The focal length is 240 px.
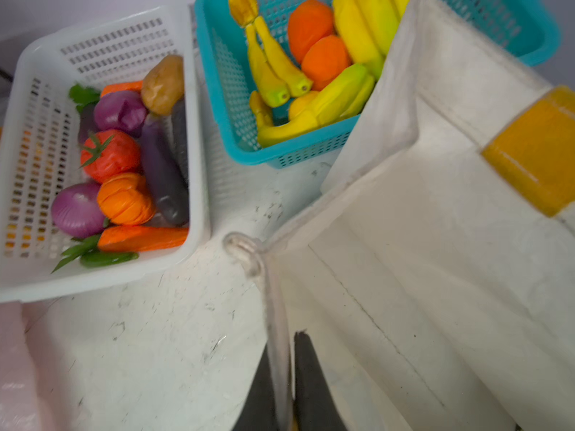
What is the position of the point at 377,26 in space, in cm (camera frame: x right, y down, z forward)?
(10.5, -20.7, 27.8)

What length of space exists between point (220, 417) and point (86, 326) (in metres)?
0.224

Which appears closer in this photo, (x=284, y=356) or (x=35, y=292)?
(x=284, y=356)

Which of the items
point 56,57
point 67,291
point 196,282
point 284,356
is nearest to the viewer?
point 284,356

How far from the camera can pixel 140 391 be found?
314 millimetres

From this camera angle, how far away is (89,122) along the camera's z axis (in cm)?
37.7

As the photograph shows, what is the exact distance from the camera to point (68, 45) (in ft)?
1.156

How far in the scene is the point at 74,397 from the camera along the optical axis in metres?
0.325

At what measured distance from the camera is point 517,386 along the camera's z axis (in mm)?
214

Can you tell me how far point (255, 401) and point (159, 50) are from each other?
0.460 metres

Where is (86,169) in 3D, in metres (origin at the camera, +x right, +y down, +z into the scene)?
(-0.276, -0.060, 0.330)

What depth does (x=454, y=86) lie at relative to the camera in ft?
0.403

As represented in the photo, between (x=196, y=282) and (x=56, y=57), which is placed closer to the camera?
(x=196, y=282)

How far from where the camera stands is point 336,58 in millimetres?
308

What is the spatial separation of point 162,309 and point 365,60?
406 mm

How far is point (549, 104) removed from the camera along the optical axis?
10.8 centimetres

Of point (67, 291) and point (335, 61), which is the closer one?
point (67, 291)

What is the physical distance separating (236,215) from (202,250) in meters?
0.067

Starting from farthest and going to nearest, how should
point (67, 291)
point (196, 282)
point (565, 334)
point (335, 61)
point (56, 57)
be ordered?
1. point (56, 57)
2. point (196, 282)
3. point (335, 61)
4. point (67, 291)
5. point (565, 334)

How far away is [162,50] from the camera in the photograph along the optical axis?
370 millimetres

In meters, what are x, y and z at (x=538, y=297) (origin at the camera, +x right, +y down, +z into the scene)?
(0.152, 0.046, 0.149)

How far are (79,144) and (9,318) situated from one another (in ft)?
0.779

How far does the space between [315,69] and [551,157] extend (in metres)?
0.268
